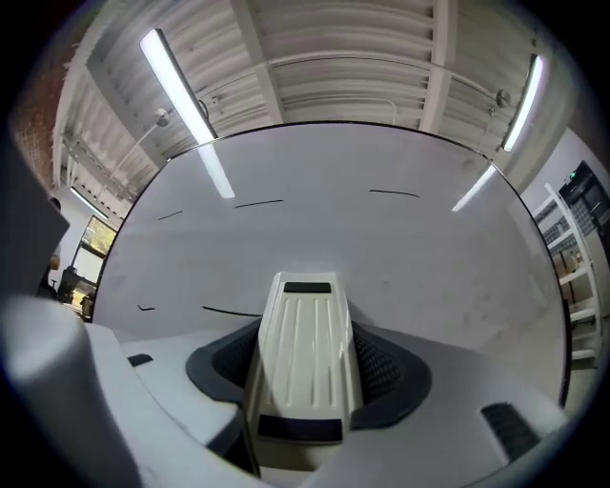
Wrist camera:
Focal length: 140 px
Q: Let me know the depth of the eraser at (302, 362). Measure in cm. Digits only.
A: 6.2
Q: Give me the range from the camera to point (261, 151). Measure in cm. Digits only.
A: 26.6
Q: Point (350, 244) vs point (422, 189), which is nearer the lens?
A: point (350, 244)
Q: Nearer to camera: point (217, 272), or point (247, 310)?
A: point (247, 310)
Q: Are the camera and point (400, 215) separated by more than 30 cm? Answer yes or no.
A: no
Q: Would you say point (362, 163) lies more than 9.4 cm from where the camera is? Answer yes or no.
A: yes
